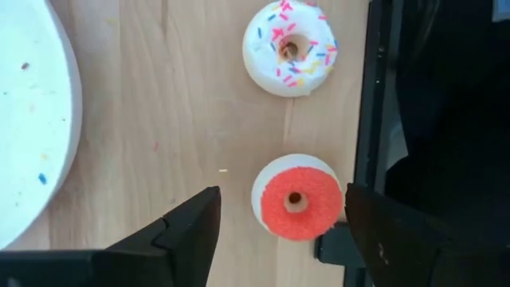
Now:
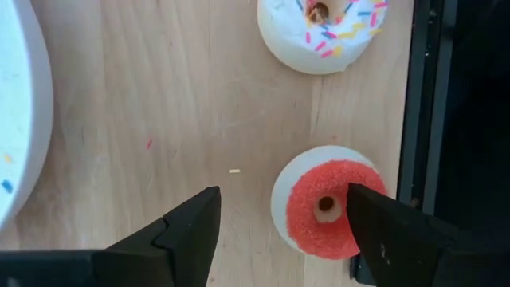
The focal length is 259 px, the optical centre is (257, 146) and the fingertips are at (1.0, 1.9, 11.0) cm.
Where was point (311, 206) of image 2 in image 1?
[281, 200]
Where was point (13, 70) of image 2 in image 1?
[50, 88]
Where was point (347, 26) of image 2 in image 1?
[309, 64]
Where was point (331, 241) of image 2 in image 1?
[296, 226]
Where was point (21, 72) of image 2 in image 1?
[60, 91]
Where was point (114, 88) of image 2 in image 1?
[129, 102]
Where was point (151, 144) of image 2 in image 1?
[157, 147]
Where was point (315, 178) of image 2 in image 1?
[285, 179]
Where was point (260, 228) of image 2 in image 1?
[243, 216]
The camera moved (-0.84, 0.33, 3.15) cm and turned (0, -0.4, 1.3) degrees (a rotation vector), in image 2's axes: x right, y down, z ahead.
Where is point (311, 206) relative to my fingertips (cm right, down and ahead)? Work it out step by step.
Match in image 1: (281, 200)
Lens distortion: small
With the camera's turn undone = (281, 200) rotated by (0, 0.4, -1.3) degrees = (284, 199)
Parallax in x = 284 - 311 = -27 px
Pixels from centre = 284 - 257 = 27 px
Depth = (focal length · move right - pixels from centre · move ahead) / parallax = (259 · (-0.84) - 27 · 3.15) / (-27) = (-217.56 - 85.05) / (-27) = -302.61 / (-27) = 11.2 cm
Right of the camera = (x - centre x) · depth / focal length = (311 - 257) · 11.2 / 259 = 2.3 cm
Down from the camera = (y - centre y) · depth / focal length = (206 - 146) · 11.2 / 259 = 2.6 cm
Offset = (right, down, depth) - fingertips = (2.3, 2.6, 11.2) - (1.0, 1.9, 11.0) = (1.3, 0.7, 0.2) cm
Would the fingertips close on that exact spot? yes
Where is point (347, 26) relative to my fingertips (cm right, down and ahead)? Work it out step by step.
Match in image 1: (309, 64)
Lens distortion: small
With the camera's turn undone = (309, 64) rotated by (0, 0.4, -1.3) degrees = (309, 63)
Parallax in x = 309 - 347 = -38 px
Pixels from centre = 309 - 257 = 52 px
Depth = (focal length · move right - pixels from centre · move ahead) / parallax = (259 · (-0.84) - 52 · 3.15) / (-38) = (-217.56 - 163.8) / (-38) = -381.36 / (-38) = 10.0 cm
Right of the camera = (x - centre x) · depth / focal length = (347 - 257) · 10.0 / 259 = 3.5 cm
Down from the camera = (y - centre y) · depth / focal length = (26 - 146) · 10.0 / 259 = -4.6 cm
Offset = (right, down, depth) - fingertips = (3.5, -4.6, 10.0) - (1.0, 1.9, 11.0) = (2.5, -6.5, -1.0) cm
Would the fingertips close on that exact spot? no
